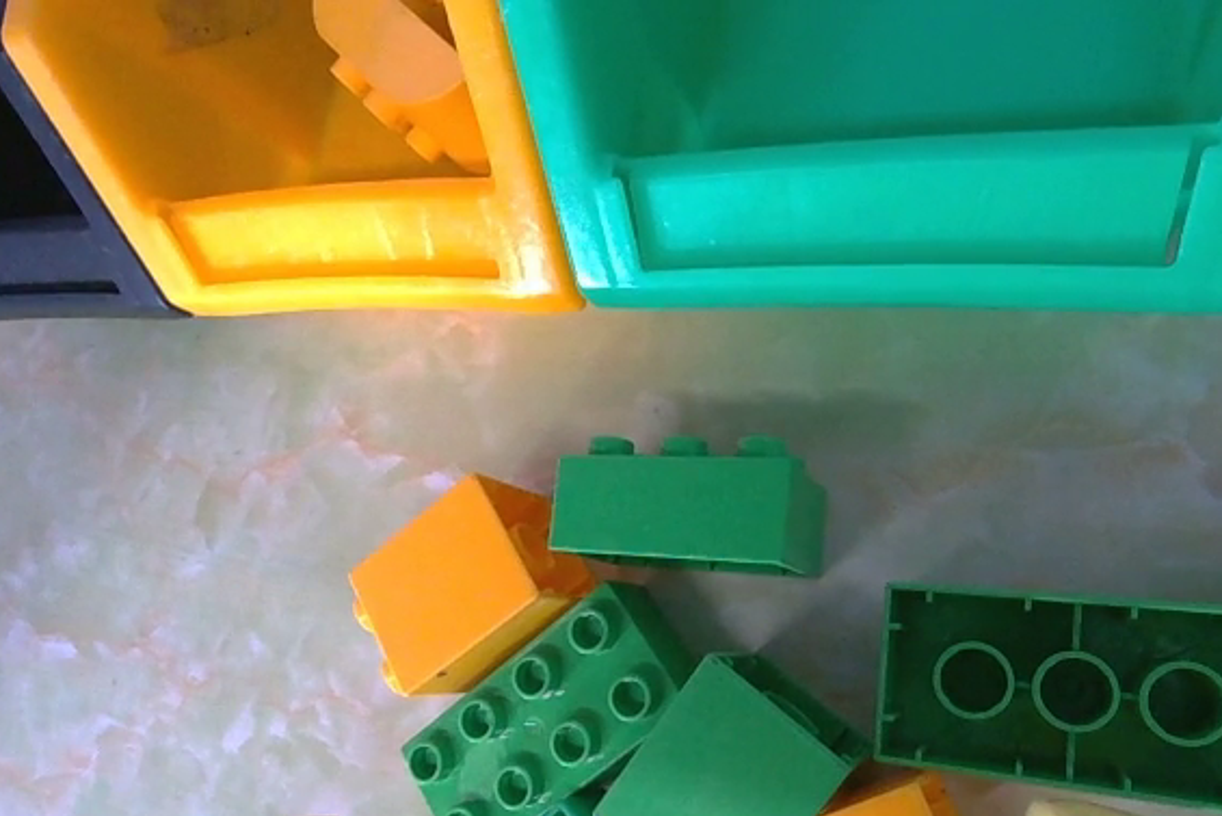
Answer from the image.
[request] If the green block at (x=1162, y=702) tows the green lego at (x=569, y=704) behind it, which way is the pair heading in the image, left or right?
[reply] Right.
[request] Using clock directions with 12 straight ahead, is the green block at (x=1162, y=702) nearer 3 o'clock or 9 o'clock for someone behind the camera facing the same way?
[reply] 3 o'clock.
